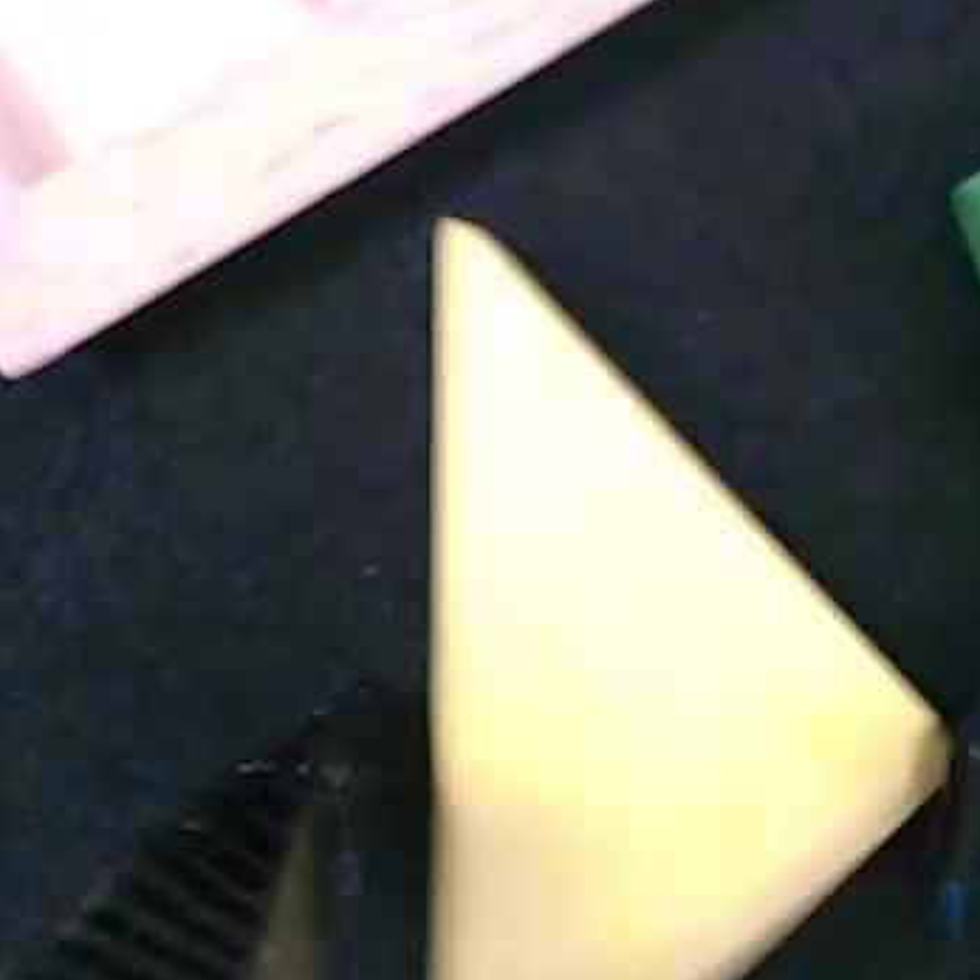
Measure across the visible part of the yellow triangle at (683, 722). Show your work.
Actual size ≈ 4.5 cm
Opposite edges: (432, 721), (938, 725)
Size in pixels = sqrt((938 - 432)^2 + (725 - 721)^2) = 506 px
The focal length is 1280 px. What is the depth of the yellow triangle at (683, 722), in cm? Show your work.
Distance = focal length * actual size / size in pixels = 1280 * 4.5 / 506 = 11.4 cm
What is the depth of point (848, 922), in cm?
13.7
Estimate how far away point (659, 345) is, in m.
0.105
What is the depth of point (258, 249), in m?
0.102
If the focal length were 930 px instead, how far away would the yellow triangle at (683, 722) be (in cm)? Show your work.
Distance = focal length * actual size / size in pixels = 930 * 4.5 / 506 = 8.3 cm
